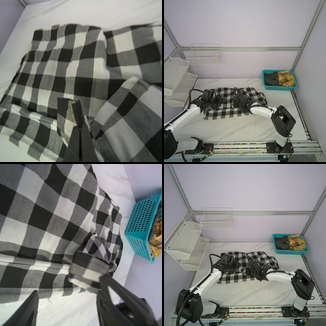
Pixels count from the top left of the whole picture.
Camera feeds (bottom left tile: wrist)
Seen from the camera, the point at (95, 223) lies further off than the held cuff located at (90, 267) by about 0.146 meters.
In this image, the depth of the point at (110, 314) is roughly 0.072 meters.
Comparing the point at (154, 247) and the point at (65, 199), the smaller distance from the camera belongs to the point at (65, 199).
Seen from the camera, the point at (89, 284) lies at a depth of 0.183 meters.
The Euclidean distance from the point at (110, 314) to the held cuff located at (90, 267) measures 0.104 meters.
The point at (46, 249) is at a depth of 0.197 meters.
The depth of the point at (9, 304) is 0.173 meters.
